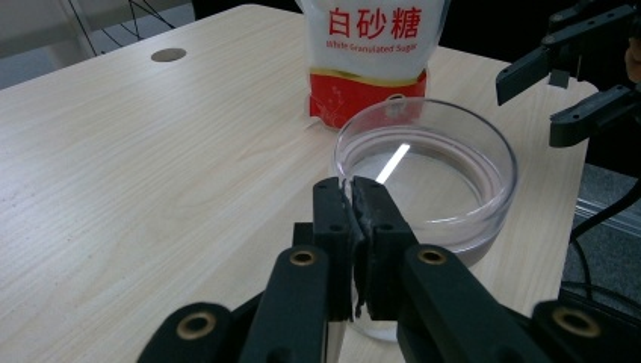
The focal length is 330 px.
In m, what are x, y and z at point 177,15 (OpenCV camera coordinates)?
(-0.559, -0.648, 1.272)

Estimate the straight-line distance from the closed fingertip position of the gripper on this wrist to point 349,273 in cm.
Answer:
3.8

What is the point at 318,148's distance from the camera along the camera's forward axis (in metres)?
0.310

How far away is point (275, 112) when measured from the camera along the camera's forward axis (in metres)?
0.357

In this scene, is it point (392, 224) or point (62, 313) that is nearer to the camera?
point (392, 224)

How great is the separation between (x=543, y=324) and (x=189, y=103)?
38.4cm

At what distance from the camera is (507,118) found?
0.346m

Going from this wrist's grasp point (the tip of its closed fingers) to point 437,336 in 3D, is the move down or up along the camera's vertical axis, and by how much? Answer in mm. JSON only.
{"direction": "down", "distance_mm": 19}

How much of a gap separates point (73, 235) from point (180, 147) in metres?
0.113

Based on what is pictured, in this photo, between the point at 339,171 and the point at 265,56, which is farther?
the point at 265,56

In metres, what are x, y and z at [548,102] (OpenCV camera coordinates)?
(0.257, -0.090, 0.369)

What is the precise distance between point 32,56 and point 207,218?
1.370m

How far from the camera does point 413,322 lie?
0.233 ft

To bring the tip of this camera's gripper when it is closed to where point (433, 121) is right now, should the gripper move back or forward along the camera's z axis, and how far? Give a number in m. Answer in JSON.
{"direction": "forward", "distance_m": 0.054}

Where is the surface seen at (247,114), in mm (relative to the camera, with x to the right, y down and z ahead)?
(-79, -73, 354)

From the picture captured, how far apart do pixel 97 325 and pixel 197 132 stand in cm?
19.4

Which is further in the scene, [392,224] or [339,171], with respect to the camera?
[339,171]

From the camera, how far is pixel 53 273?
8.53 inches

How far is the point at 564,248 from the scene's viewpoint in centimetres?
23.0

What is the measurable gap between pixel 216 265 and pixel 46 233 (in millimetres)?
134

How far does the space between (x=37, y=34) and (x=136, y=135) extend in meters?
1.133

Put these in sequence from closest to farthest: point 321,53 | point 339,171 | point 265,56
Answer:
point 339,171
point 321,53
point 265,56

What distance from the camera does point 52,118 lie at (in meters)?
0.347

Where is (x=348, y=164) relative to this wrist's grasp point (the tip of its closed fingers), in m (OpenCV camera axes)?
(0.004, -0.016, 0.047)

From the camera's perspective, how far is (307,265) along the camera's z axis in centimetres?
7.0

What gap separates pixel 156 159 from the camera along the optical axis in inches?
11.81

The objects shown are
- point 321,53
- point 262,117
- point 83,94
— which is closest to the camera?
point 321,53
